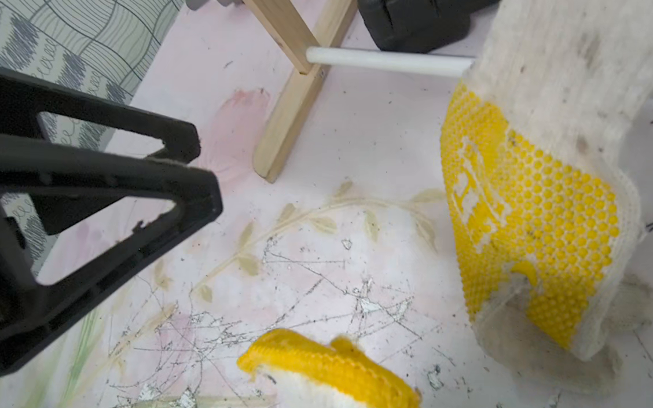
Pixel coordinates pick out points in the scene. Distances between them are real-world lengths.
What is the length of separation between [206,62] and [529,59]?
441 mm

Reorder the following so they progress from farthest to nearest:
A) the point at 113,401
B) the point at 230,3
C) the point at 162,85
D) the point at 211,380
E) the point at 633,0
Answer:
the point at 162,85, the point at 230,3, the point at 113,401, the point at 211,380, the point at 633,0

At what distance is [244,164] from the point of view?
15.61 inches

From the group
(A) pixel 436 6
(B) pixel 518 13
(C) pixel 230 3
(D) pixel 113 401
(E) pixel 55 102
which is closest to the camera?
(B) pixel 518 13

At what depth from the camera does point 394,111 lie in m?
0.316

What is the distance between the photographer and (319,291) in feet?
0.948

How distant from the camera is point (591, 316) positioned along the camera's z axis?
14.2 cm

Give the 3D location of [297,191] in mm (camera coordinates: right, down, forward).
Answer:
(-23, -8, 342)

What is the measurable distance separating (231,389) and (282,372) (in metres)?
0.210

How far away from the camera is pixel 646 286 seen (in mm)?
171

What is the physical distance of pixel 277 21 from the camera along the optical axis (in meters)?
0.335

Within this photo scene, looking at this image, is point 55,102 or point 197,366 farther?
point 197,366

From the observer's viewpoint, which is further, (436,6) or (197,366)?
(197,366)

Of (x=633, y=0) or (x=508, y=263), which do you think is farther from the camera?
(x=508, y=263)

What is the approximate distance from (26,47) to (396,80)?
18.66 inches

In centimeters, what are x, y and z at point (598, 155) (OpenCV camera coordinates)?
(9.6, -1.6, 12.9)

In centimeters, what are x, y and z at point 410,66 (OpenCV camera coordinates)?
(6.5, -9.4, 29.5)

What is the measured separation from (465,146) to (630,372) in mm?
133

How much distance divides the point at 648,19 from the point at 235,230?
1.057 ft

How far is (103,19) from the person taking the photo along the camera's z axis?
0.590 metres

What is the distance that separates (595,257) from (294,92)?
0.965ft

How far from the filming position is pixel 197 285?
36.7 cm

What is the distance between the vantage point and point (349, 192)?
30.9 centimetres
